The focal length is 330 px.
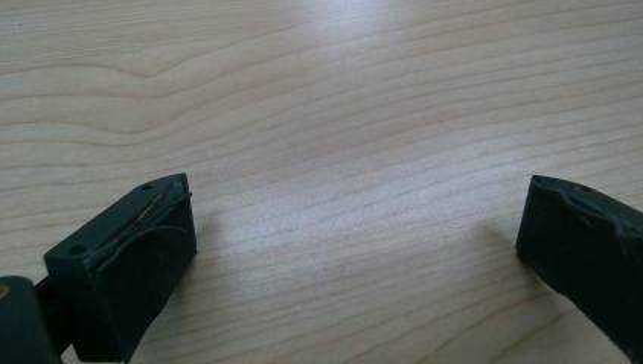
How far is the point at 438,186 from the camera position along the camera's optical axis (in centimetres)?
10.4

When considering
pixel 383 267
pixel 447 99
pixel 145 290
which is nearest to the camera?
pixel 145 290

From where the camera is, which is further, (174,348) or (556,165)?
(556,165)

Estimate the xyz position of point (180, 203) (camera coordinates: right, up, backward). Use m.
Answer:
(-0.032, -0.005, -0.076)

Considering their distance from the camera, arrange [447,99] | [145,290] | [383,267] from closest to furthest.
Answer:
1. [145,290]
2. [383,267]
3. [447,99]

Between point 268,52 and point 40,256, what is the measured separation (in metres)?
0.099

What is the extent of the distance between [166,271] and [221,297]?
0.89 inches

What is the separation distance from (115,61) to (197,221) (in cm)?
7.6

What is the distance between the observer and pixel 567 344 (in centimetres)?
8.5

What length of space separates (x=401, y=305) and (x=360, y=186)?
0.036 metres

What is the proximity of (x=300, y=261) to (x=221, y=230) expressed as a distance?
0.025 metres

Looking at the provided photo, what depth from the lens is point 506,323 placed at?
87 mm

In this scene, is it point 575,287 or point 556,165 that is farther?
point 556,165

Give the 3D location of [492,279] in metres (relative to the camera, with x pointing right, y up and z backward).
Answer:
(0.048, -0.027, -0.092)

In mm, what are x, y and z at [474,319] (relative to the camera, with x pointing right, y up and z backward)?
(41, -37, -88)

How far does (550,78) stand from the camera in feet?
0.396

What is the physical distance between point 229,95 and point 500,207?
9.8cm

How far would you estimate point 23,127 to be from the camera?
0.114m

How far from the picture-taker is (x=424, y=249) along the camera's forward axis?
0.096m

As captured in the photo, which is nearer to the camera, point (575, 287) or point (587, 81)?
point (575, 287)

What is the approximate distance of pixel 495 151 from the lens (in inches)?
4.28

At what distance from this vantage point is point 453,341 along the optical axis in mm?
86

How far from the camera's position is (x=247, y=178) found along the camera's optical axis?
105mm
